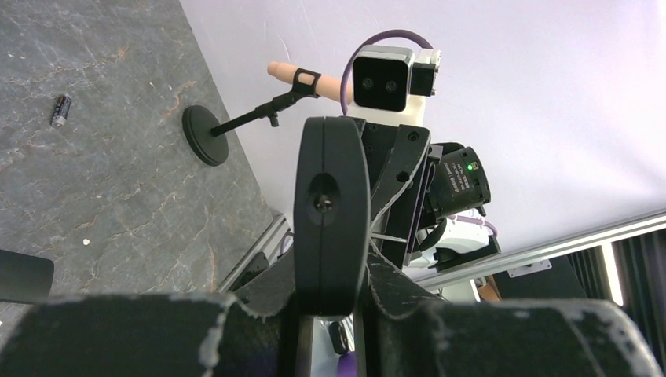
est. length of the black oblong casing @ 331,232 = 4.4 cm
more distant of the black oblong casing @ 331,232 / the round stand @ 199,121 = the round stand
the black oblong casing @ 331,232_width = 1.6 cm
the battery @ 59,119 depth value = 34.2 cm
